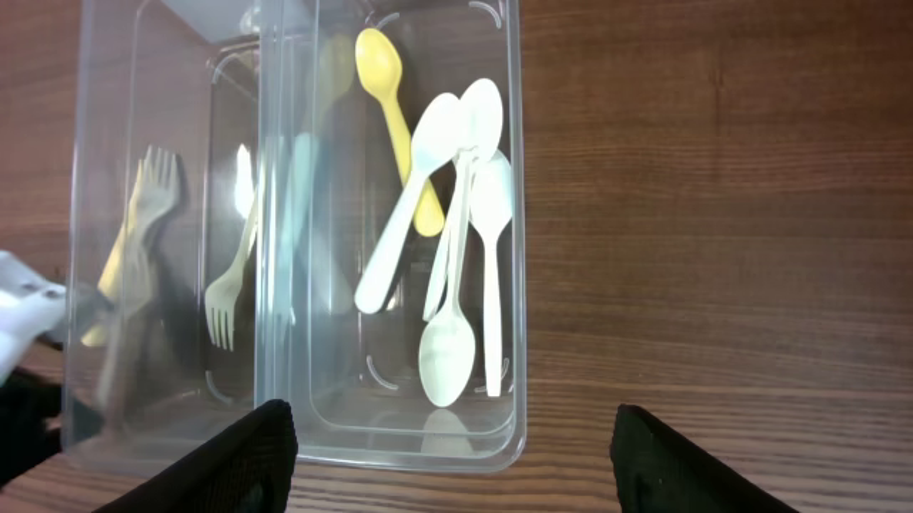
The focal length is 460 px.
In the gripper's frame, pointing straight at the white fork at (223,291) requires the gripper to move down.
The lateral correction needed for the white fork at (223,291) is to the left.
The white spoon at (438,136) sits 24 centimeters from the gripper's fingertips.
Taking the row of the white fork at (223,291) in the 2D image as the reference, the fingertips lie below it.
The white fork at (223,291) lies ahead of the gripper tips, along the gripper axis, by 23 centimeters.
